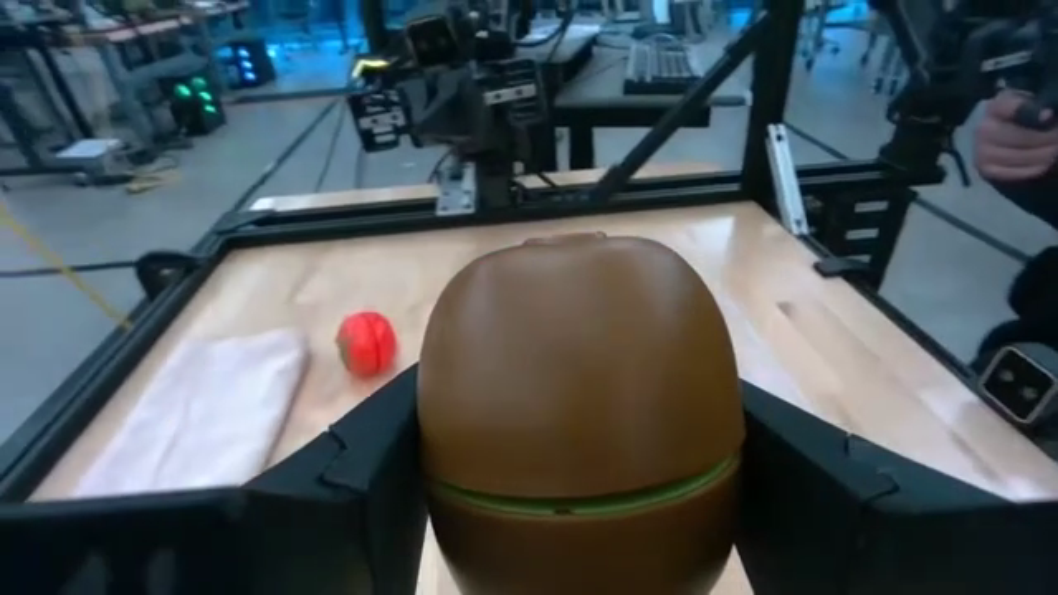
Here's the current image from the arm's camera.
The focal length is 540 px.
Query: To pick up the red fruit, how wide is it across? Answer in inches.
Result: 1.8
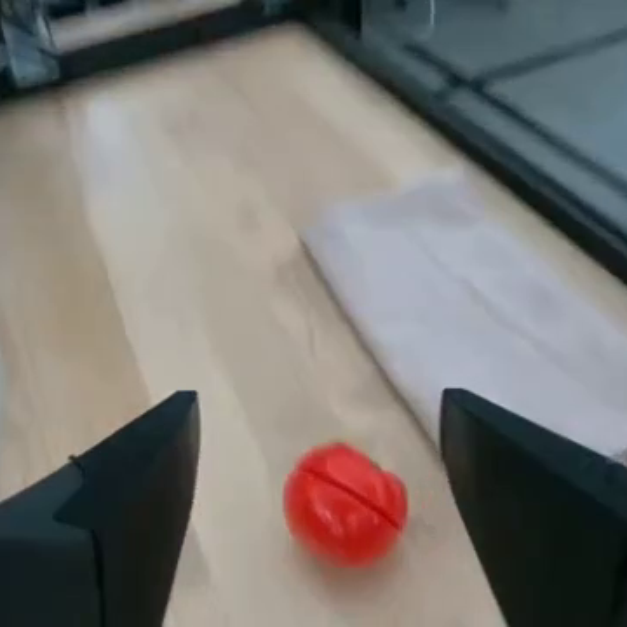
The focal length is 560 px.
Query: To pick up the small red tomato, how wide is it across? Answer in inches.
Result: 2.0
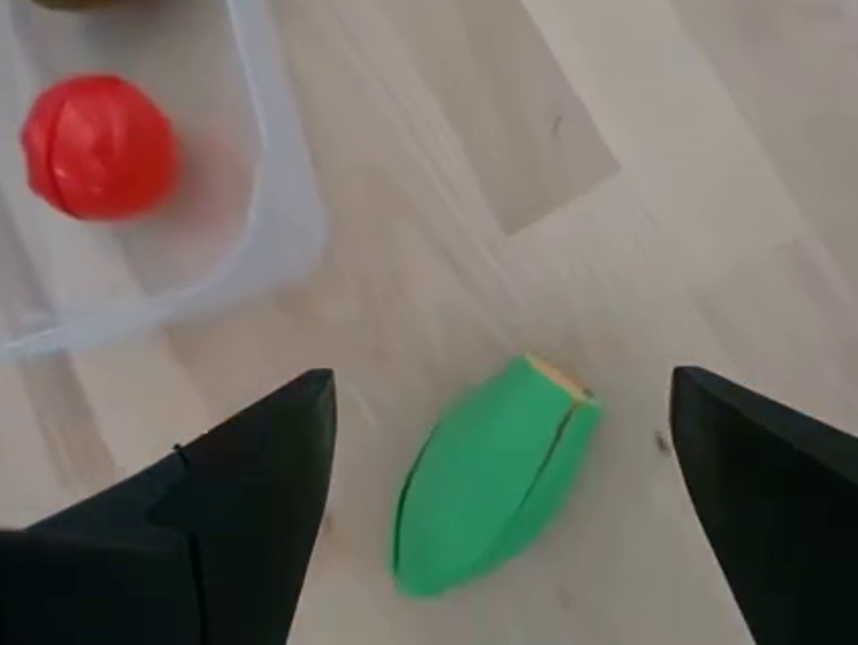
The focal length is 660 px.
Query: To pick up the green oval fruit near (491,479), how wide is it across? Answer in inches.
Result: 1.8
